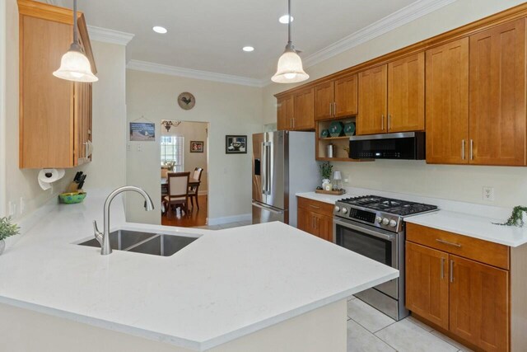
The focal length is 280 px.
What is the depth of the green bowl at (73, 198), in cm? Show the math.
Edges: (58, 198), (85, 197)
Actual size ≈ 28.8 cm
Size in the image = √((85 - 58)² + (198 - 197)²) = 27 px
Distance = focal length × actual size / size in the image = 280 × 28.8 / 27 = 298.7 cm
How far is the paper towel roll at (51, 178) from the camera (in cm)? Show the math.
Edges: (37, 175), (64, 175)
Actual size ≈ 21.5 cm
Size in the image = 64 - 37 = 27 px
Distance = focal length × actual size / size in the image = 280 × 21.5 / 27 = 223.0 cm
